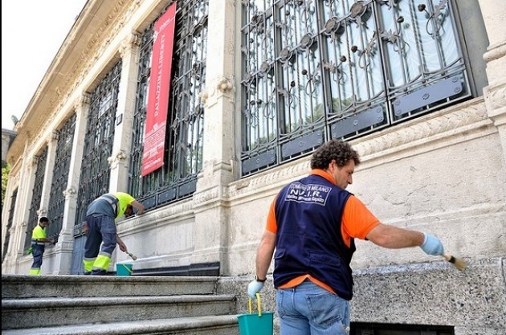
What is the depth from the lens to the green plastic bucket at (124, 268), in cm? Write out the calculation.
Edge pixels: (115, 269), (132, 269)
True size parallel to the image plane ~ 22.3 cm
Size in the image = 132 - 115 = 17 px
Focal length ~ 390 px
Depth = focal length * true size / size in the image = 390 * 22.3 / 17 = 511.6 cm
